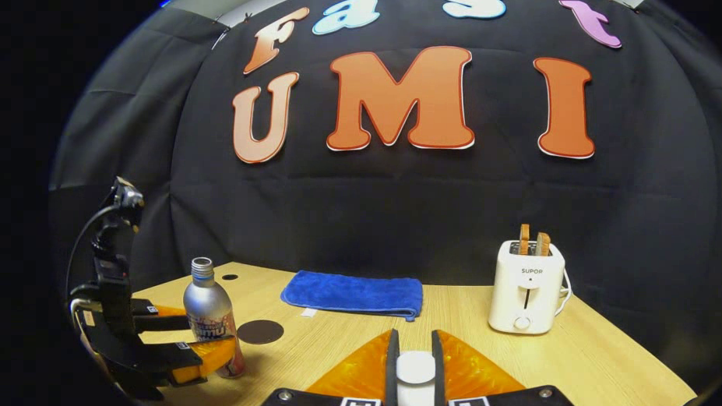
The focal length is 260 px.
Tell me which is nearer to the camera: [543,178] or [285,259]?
[543,178]

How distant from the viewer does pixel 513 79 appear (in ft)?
1.416

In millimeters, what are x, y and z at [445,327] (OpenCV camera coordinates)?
(149, 263, 387)

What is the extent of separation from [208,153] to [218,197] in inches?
8.22

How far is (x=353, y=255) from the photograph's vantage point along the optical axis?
25.54 inches

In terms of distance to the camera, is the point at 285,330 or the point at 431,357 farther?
the point at 285,330

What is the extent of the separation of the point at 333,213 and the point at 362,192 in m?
0.103

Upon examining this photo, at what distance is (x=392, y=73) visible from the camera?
0.551m

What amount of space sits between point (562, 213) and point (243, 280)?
895 mm

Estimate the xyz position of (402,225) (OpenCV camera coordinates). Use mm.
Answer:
(99, 62, 590)

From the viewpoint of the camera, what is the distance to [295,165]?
67.4 centimetres

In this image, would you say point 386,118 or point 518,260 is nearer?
point 518,260

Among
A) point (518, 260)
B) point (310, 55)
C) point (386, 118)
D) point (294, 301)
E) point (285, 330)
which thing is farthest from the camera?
point (310, 55)

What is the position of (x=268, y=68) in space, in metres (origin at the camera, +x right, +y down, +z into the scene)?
(-0.352, -0.533, 0.710)

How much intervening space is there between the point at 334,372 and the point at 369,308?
16.47 inches

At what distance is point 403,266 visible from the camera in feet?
1.983

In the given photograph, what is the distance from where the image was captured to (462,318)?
413mm

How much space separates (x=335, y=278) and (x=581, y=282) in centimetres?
65.5

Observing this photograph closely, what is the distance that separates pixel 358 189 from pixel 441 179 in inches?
8.00

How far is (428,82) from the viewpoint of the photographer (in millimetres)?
516

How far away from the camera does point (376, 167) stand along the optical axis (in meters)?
0.595

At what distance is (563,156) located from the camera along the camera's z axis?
0.409m

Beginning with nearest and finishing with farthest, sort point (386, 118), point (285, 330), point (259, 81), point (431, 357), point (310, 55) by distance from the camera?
point (431, 357) → point (285, 330) → point (386, 118) → point (310, 55) → point (259, 81)
